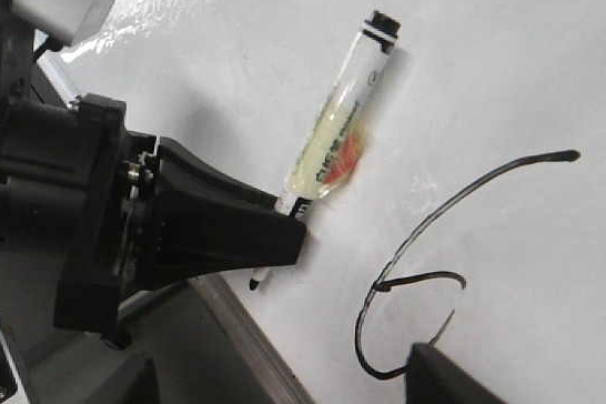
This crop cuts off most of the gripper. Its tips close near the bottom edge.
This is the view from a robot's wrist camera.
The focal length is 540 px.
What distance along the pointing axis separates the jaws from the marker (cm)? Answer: The remaining forward travel before the fingers are even with the marker is 14.1cm.
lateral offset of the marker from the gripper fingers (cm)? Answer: The TCP must translate sideways to align with the marker, by 2.4cm to the right.
